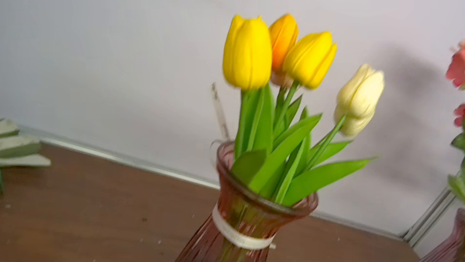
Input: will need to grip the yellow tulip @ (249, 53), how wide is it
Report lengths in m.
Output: Approx. 0.03 meters
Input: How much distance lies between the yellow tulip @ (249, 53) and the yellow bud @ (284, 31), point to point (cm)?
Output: Approx. 7 centimeters
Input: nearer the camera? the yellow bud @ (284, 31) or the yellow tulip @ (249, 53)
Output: The yellow tulip
